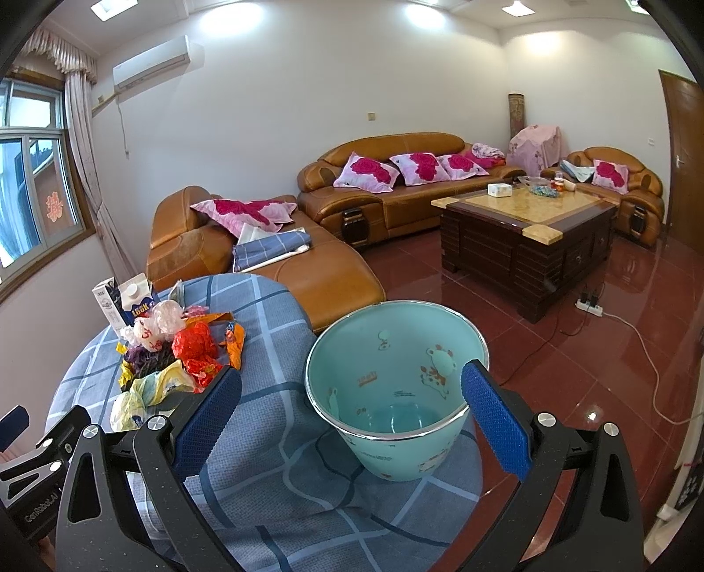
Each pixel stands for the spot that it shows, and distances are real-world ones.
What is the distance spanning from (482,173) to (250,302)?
2638 millimetres

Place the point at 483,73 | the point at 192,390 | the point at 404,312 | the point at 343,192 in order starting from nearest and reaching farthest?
the point at 192,390 < the point at 404,312 < the point at 343,192 < the point at 483,73

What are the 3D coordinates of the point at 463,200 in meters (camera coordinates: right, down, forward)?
(0.660, -0.504, 1.397)

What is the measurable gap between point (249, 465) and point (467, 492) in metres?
0.333

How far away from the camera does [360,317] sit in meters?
0.397

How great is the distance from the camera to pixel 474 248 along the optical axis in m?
1.320

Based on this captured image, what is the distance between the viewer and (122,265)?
75.21 inches

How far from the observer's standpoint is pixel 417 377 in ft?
1.472

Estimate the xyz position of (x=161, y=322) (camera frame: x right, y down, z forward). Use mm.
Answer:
(-232, 42, 278)

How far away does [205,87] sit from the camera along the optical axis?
1.802 m

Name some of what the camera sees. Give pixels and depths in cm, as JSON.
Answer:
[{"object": "mint bin", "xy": [396, 352], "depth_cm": 43.2}, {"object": "dark coffee table", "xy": [524, 233], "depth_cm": 92.8}, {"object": "brown sofa", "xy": [387, 198], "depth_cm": 195.4}]

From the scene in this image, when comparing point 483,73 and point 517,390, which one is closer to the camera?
point 517,390

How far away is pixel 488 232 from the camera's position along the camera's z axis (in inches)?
46.25

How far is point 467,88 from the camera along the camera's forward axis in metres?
2.725

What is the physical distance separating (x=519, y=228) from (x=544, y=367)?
1.908ft

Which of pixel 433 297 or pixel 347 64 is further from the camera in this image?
pixel 347 64

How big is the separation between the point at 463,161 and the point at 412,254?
4.325ft

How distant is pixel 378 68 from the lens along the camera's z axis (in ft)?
7.541
